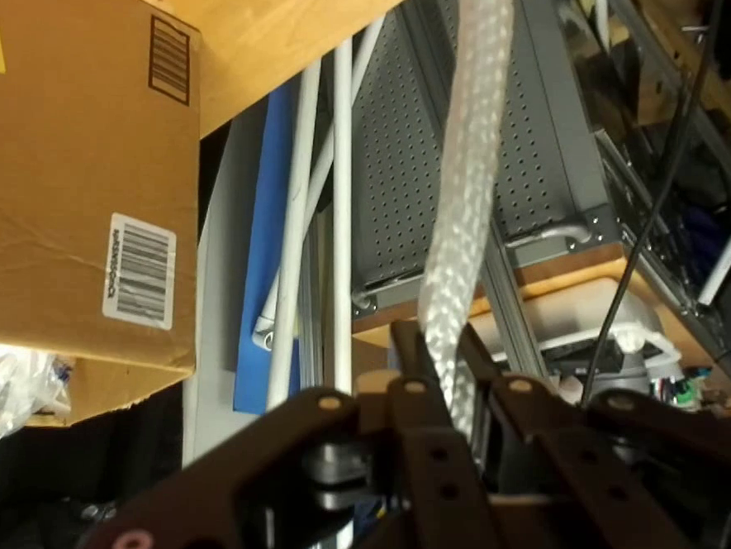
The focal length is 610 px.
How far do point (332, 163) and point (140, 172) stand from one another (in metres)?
0.841

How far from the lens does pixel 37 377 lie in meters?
0.490

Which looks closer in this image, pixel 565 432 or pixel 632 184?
pixel 565 432

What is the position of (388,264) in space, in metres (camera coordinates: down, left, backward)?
(-0.018, -0.042, -1.158)

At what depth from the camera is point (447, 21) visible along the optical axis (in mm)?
1243

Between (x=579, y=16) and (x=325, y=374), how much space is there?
1112mm

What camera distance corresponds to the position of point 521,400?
12.7cm

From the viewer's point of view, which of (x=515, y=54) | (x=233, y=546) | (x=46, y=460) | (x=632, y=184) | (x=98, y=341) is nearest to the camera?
(x=233, y=546)

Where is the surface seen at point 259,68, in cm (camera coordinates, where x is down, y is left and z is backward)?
(-20.0, 10.3, -58.4)

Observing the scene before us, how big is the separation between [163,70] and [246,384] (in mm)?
910

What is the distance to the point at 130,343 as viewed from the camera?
15.17 inches

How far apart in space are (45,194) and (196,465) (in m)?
0.337

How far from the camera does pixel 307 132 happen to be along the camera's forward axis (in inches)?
41.05

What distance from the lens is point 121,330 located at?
0.383 metres

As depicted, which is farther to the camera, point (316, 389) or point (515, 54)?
point (515, 54)

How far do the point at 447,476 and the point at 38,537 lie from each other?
0.659m

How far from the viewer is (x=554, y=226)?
96.4 centimetres

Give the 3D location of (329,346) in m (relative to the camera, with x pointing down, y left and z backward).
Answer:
(0.165, 0.086, -1.395)

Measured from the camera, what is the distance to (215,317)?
1338 millimetres

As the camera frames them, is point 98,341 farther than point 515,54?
No

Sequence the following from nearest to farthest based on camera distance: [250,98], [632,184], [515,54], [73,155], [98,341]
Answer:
[98,341]
[73,155]
[250,98]
[515,54]
[632,184]

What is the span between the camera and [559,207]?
1010 millimetres

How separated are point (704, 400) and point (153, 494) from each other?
2.622 m
